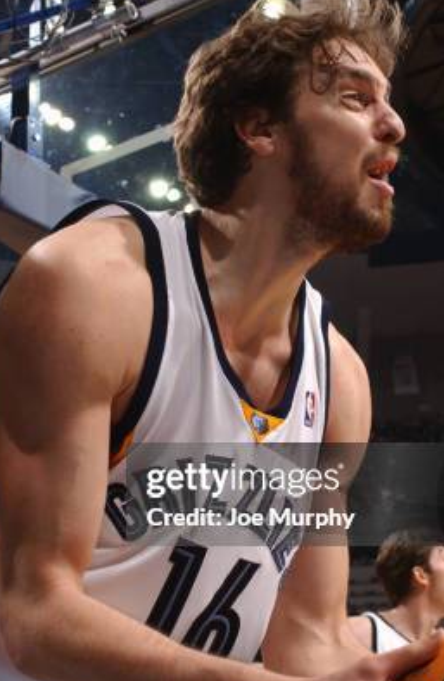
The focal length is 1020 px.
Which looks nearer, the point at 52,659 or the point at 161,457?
the point at 52,659

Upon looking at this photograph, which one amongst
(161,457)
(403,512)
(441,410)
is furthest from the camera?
(441,410)

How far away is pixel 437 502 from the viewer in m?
6.48

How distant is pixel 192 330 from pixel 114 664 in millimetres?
629

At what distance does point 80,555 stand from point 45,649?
139 millimetres

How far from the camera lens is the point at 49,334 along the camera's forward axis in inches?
58.9

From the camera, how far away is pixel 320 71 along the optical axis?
2.09 meters

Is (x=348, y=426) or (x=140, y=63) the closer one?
(x=348, y=426)

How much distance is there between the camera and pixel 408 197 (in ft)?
53.6

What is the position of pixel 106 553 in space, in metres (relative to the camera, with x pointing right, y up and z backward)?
(-0.19, -0.36, -1.72)

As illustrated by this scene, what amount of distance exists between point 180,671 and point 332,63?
1314 millimetres

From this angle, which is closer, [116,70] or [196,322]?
[196,322]

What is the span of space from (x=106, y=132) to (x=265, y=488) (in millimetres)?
2843

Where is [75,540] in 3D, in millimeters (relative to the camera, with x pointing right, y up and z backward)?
(-203, -275, -1409)

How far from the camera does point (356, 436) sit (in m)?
2.12

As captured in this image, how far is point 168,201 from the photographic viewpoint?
4361mm

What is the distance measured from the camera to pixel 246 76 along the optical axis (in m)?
2.19

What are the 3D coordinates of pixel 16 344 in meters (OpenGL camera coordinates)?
(-0.31, -0.01, -1.53)

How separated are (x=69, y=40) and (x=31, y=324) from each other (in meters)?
2.90

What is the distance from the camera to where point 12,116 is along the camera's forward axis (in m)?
4.12

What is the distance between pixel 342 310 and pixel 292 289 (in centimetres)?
1633

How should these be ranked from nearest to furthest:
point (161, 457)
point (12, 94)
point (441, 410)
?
1. point (161, 457)
2. point (12, 94)
3. point (441, 410)

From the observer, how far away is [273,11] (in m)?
2.31
